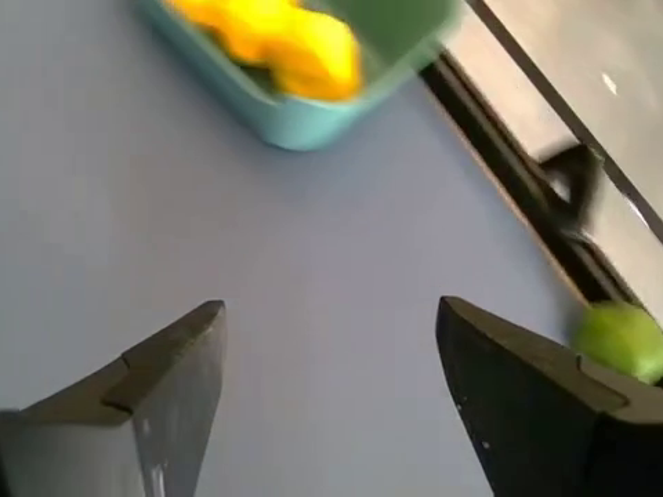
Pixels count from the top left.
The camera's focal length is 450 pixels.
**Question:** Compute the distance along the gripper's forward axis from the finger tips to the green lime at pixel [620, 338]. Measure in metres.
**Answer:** 0.155 m.

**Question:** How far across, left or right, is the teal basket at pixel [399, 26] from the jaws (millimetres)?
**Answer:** Right: 72 mm.

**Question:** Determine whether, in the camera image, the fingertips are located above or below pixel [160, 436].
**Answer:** Above.

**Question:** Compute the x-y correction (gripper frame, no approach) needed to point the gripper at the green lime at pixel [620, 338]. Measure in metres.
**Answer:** Right: 0.208 m, down: 0.101 m.

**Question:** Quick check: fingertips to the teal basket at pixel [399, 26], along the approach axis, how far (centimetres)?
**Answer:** 26.6 cm.

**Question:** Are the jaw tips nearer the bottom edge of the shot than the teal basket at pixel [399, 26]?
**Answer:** Yes.

